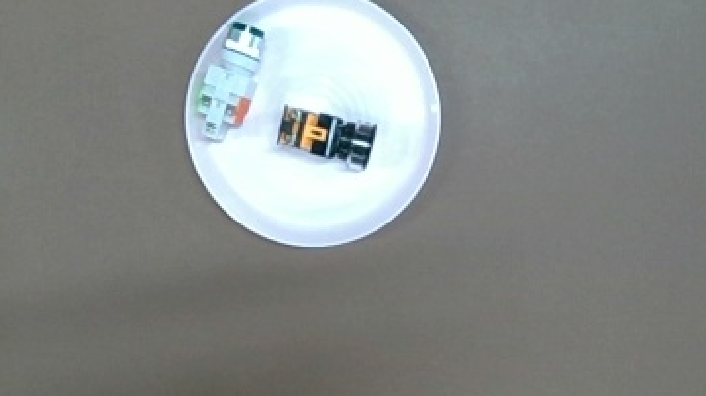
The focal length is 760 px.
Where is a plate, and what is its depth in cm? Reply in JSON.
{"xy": [342, 57], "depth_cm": 55.2}
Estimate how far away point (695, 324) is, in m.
0.57
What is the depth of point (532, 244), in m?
0.57
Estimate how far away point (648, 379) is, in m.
0.58
